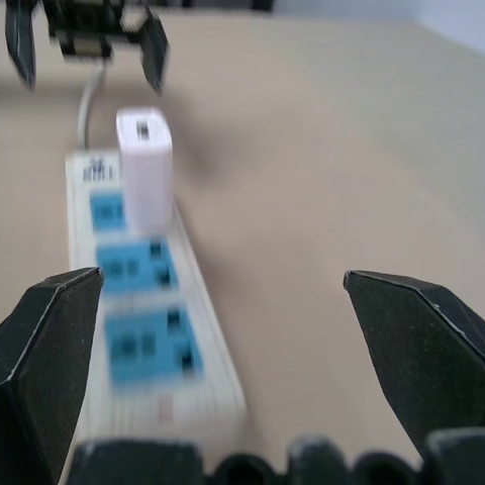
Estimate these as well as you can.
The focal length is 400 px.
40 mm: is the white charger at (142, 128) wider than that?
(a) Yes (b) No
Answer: b
